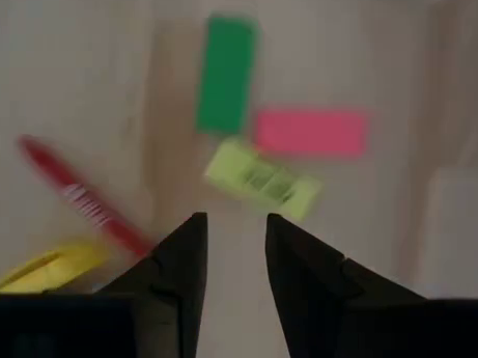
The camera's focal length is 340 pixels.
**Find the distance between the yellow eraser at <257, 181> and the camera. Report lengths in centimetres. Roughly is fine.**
Somewhere near 15 centimetres.

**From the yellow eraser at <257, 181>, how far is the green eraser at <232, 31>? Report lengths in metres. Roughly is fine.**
Close to 0.07 metres.

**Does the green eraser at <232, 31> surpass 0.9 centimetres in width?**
Yes

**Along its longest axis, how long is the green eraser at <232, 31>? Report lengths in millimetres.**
48 millimetres, roughly.

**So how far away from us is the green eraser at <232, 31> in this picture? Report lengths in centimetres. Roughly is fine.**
Looks like 14 centimetres.

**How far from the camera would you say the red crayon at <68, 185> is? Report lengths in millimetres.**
Depth: 142 millimetres.

